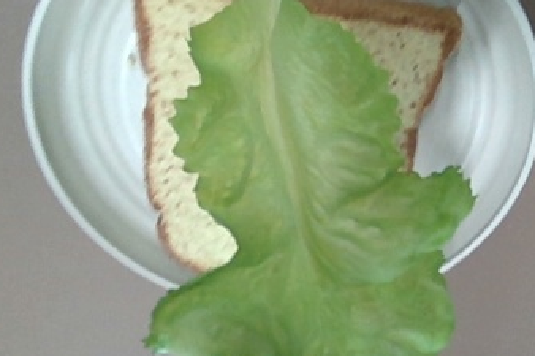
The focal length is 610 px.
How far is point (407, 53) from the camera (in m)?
0.222
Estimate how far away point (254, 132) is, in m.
0.145
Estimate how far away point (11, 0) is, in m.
0.233
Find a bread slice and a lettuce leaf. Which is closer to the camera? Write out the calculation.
Bread slice: at (407, 35), depth ≈ 21.9 cm
Lettuce leaf: at (334, 284), depth ≈ 14.9 cm
Compare the depths: 14.9 < 21.9
Answer: lettuce leaf
